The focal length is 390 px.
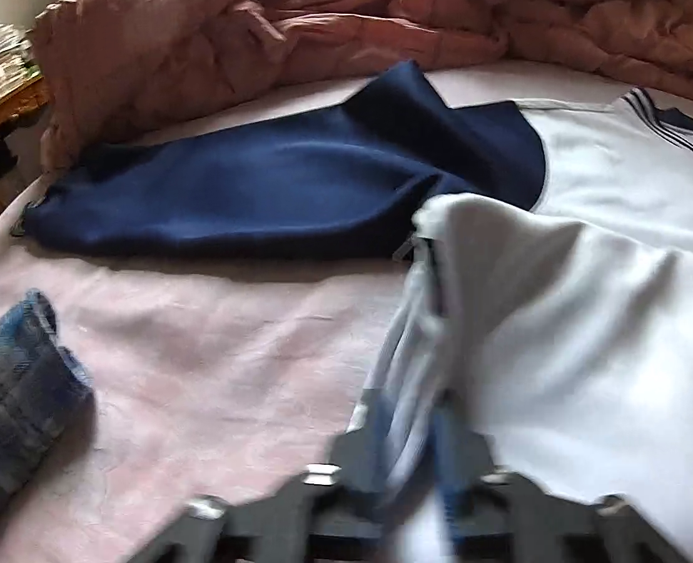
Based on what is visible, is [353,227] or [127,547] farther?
[353,227]

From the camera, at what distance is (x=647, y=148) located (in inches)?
10.32

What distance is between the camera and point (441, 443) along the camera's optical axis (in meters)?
0.089

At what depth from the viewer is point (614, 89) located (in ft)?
1.265

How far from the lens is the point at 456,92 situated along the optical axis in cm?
38.9

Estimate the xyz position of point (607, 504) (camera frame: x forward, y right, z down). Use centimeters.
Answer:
(5.5, 5.2, 4.6)

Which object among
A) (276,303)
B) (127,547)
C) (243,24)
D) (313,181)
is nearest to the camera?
(127,547)

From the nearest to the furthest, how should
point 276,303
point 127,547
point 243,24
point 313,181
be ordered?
point 127,547
point 276,303
point 313,181
point 243,24

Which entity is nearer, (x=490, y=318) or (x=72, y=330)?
(x=490, y=318)

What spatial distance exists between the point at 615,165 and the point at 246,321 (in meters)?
0.289

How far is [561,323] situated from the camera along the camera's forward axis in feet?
0.410

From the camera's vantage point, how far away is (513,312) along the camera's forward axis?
0.432 feet

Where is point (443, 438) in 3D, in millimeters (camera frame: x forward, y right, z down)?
(91, 24, 40)

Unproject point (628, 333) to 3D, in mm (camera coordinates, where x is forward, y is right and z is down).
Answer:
(118, 107, 19)

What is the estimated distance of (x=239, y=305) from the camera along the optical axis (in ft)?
0.610

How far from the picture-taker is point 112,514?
0.112 meters

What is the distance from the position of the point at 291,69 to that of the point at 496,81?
0.897 feet

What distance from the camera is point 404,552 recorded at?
87 mm

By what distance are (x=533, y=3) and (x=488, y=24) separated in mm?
93

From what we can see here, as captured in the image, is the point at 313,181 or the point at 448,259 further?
the point at 313,181

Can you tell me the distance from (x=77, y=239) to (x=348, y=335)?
0.250 metres

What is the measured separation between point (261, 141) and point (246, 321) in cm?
21.2

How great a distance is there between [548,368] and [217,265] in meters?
0.177
